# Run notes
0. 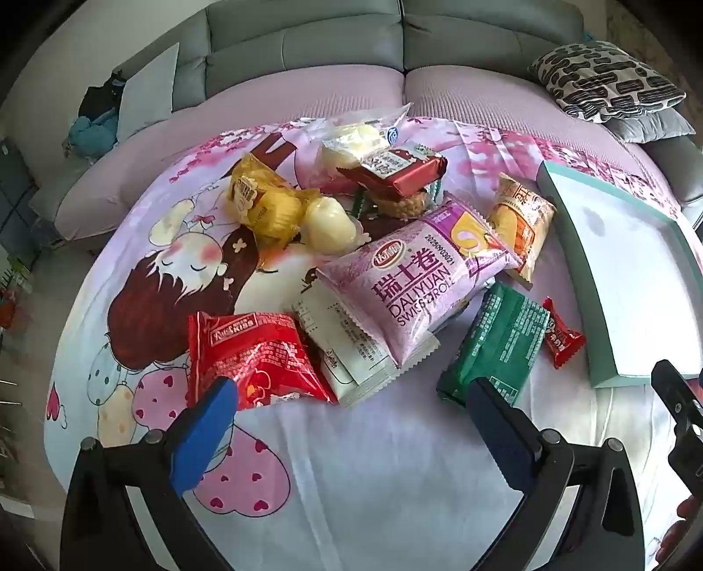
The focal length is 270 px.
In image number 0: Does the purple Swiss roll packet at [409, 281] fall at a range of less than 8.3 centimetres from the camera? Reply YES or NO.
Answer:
NO
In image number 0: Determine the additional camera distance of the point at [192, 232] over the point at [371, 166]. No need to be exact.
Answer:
That's about 4 centimetres.
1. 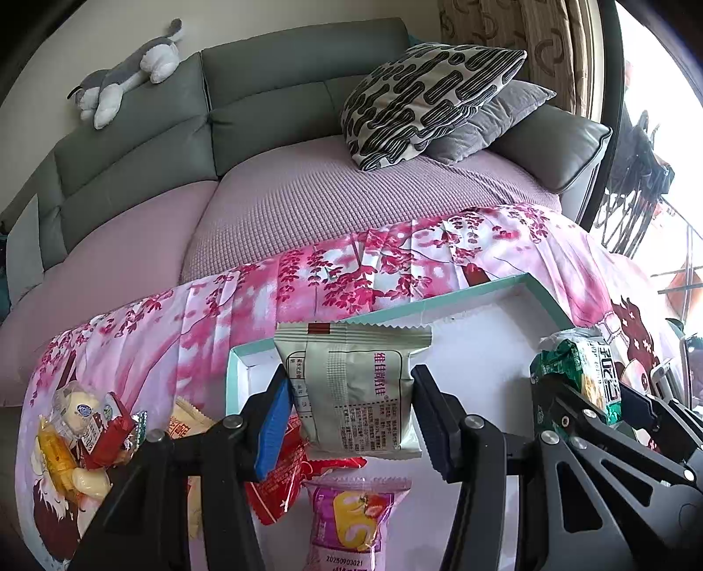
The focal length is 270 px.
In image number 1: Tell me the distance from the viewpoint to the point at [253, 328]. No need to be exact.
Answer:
It's roughly 25 centimetres from the lens.
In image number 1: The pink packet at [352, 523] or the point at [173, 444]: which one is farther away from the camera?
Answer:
The pink packet at [352, 523], by depth.
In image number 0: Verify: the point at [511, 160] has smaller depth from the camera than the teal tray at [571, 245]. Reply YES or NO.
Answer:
NO
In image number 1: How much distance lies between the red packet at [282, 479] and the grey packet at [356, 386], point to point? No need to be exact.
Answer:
About 8 centimetres apart.
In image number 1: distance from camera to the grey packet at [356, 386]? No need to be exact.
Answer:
10 centimetres from the camera.
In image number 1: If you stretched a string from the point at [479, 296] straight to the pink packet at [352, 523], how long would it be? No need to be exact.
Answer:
Around 21 centimetres, point to point.
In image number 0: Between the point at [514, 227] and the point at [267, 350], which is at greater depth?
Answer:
The point at [514, 227] is further.
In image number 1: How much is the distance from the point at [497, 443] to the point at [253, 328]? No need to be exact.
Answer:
Straight line: 23 centimetres.
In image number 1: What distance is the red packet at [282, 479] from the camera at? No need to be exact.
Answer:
Somewhere near 12 centimetres.
